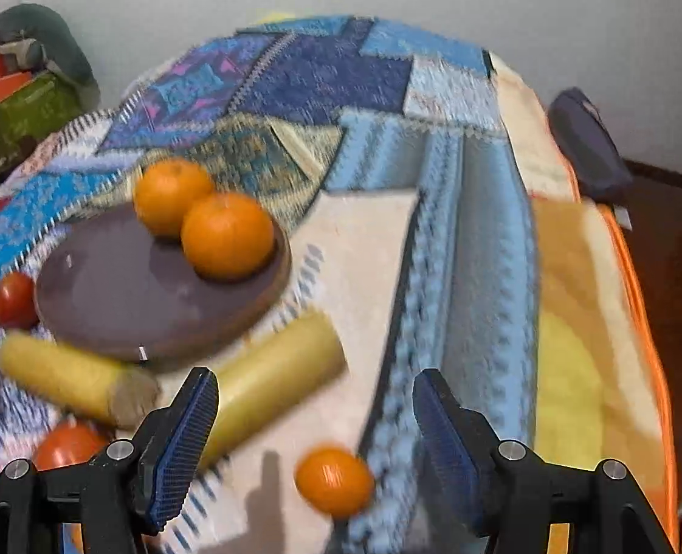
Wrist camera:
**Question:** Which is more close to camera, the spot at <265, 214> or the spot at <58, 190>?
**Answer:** the spot at <265, 214>

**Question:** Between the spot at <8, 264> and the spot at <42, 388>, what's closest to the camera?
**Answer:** the spot at <42, 388>

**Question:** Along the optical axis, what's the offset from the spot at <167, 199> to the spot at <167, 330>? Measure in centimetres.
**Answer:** approx. -4.3cm

